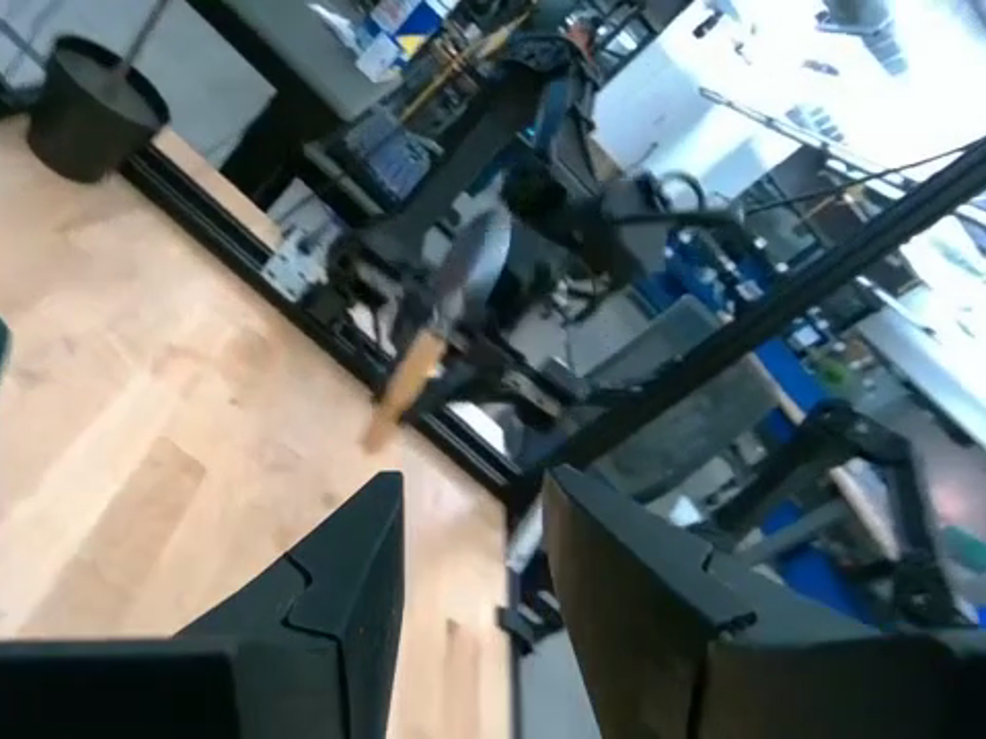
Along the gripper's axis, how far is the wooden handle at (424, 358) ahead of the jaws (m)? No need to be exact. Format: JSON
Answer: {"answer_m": 0.30}
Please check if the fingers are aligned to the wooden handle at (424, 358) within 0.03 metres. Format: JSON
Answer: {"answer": false}
